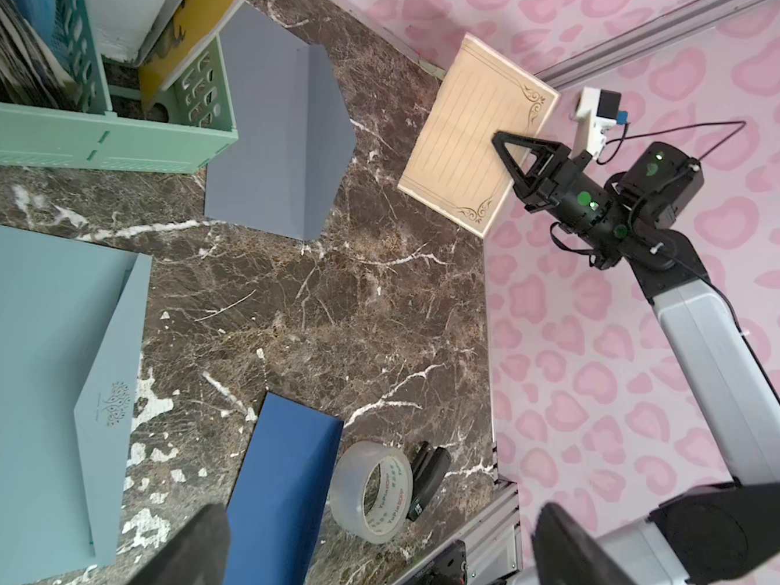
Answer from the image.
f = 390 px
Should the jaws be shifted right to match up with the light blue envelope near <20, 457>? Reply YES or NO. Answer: NO
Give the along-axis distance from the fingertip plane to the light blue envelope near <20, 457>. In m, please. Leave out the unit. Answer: 0.127
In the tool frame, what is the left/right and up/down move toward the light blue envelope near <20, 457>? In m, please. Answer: 0.242 left; 0.116 down
